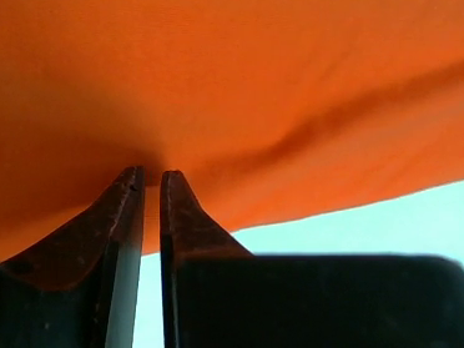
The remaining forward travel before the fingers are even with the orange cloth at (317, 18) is 0.04 m.
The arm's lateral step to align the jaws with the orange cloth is 0.05 m to the right.
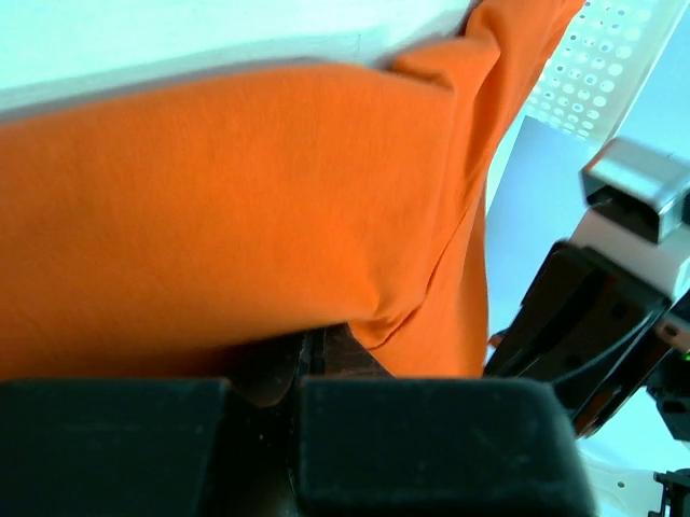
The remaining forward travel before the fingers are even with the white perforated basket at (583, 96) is 0.24 m.
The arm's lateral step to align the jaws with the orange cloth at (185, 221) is 0.02 m to the left.
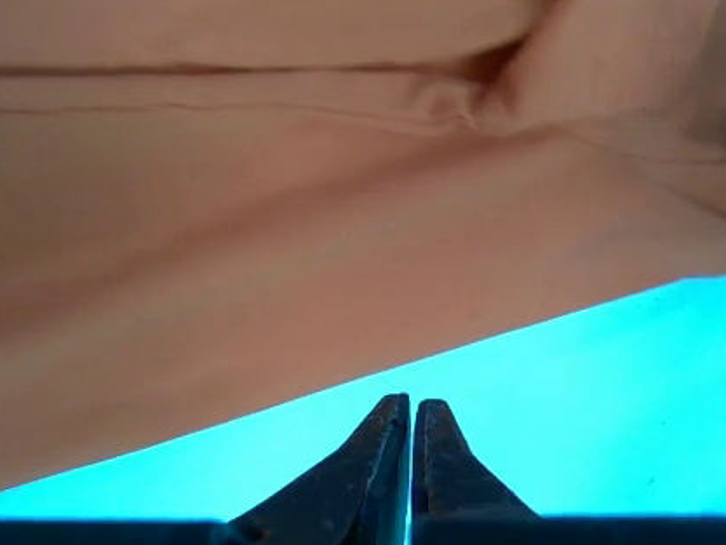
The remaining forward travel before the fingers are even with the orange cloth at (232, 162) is 0.07 m.
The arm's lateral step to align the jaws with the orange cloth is 0.05 m to the left.
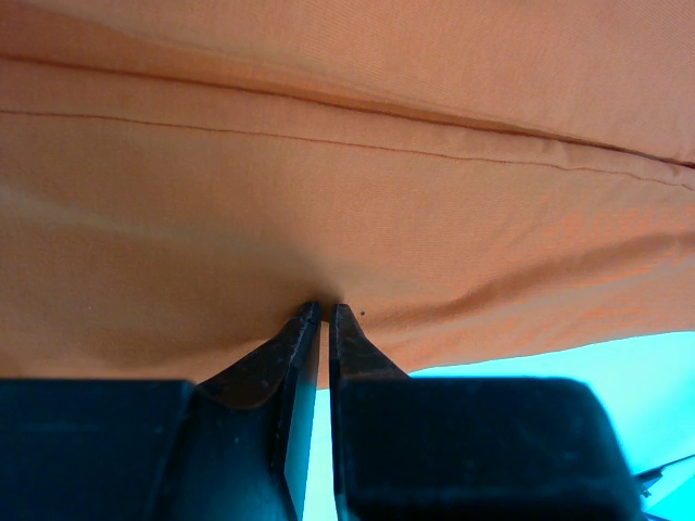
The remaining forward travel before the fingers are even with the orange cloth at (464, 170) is 0.03 m.
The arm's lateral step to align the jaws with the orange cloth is 0.04 m to the right.
